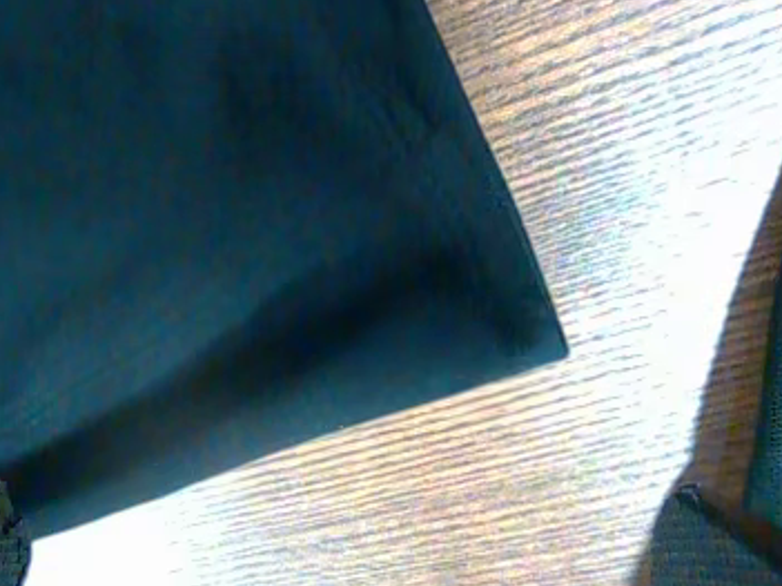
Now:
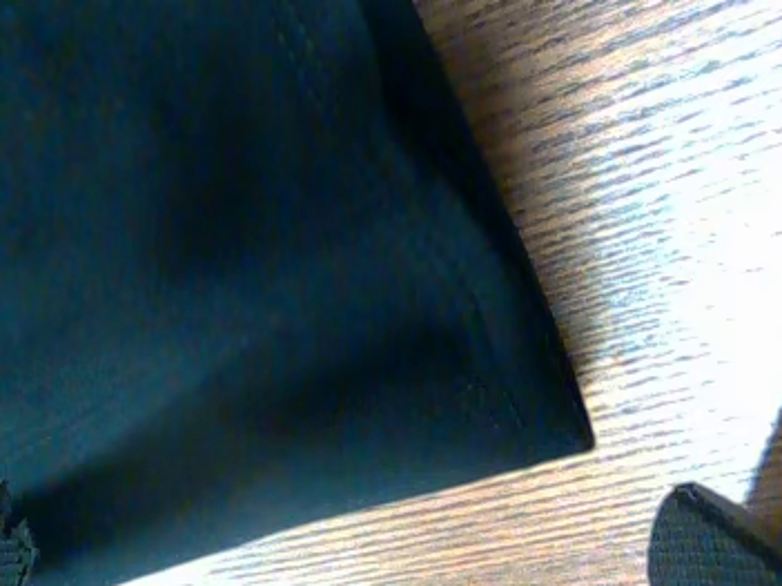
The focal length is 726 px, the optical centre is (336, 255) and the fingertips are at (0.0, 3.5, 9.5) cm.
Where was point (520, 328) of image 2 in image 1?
[509, 264]
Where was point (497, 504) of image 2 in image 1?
[493, 425]
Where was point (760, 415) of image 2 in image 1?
[704, 339]
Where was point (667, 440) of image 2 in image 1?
[630, 363]
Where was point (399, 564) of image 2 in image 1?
[409, 484]
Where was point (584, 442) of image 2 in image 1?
[563, 364]
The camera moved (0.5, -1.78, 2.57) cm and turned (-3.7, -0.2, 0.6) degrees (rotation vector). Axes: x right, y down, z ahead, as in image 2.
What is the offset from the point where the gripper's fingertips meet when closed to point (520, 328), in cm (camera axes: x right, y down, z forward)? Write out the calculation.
Match in image 1: (509, 264)
Lens distortion: small
Without the rotation = (509, 264) rotated by (3.7, 0.2, -0.6) degrees = (512, 215)
Parallax in y = 215 - 328 = -113 px
Pixels from centre = 215 - 255 = -40 px
Depth = (focal length * move down - pixels from centre * move ahead) / parallax = (726 * (-1.78) - (-40) * 2.57) / (-113) = (-1292.28 - (-102.8)) / (-113) = -1189.48 / (-113) = 10.5 cm
Right of the camera = (x - centre x) * depth / focal length = (520 - 336) * 10.5 / 726 = 2.7 cm
Down from the camera = (y - centre y) * depth / focal length = (328 - 255) * 10.5 / 726 = 1.1 cm
From the fingertips = (right, down, depth) - fingertips = (2.7, 1.1, 10.5) - (0.0, 3.5, 9.5) = (2.7, -2.4, 1.0) cm
Is that point where the fingertips would close? no
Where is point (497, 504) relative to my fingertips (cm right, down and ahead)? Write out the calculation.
Match in image 1: (493, 425)
Lens distortion: small
Without the rotation = (493, 425) rotated by (3.7, 0.2, -0.6) degrees = (495, 375)
Parallax in y = 375 - 504 = -129 px
Pixels from centre = 375 - 255 = 120 px
Depth = (focal length * move down - pixels from centre * move ahead) / parallax = (726 * (-1.78) - 120 * 2.57) / (-129) = (-1292.28 - 308.4) / (-129) = -1600.68 / (-129) = 12.4 cm
Right of the camera = (x - centre x) * depth / focal length = (497 - 336) * 12.4 / 726 = 2.7 cm
Down from the camera = (y - centre y) * depth / focal length = (504 - 255) * 12.4 / 726 = 4.3 cm
From the fingertips = (right, down, depth) - fingertips = (2.7, 4.3, 12.4) - (0.0, 3.5, 9.5) = (2.7, 0.8, 2.9) cm
Is that point where the fingertips would close? no
